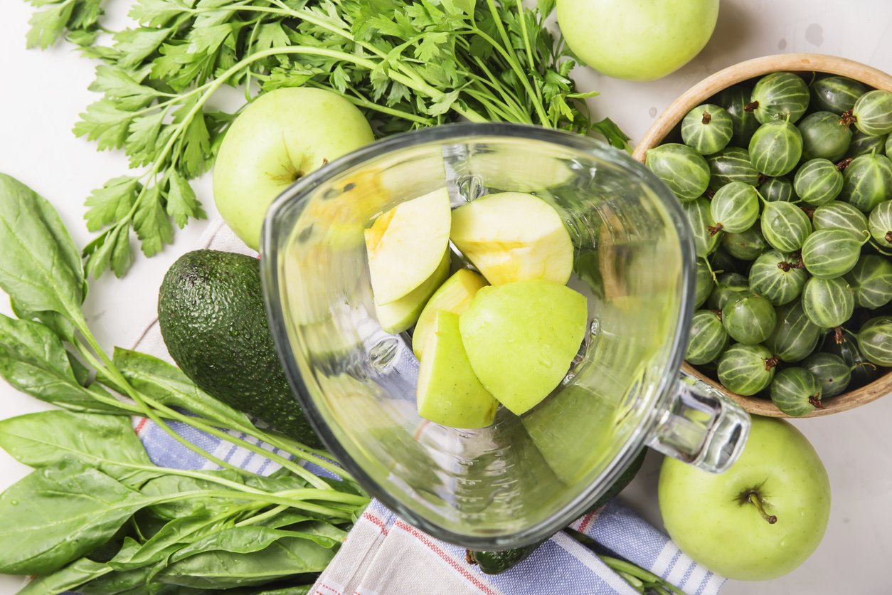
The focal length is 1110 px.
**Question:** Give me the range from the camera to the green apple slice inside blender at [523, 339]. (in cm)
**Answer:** 40.6 cm

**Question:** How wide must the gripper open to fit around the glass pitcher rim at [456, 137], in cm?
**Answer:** 14.1 cm

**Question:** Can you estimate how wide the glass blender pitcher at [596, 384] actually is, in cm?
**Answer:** 19.1 cm

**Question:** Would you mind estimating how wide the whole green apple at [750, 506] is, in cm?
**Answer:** 7.5 cm

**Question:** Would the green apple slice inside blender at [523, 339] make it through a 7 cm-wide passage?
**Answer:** yes

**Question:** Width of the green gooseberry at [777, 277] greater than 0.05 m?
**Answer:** no

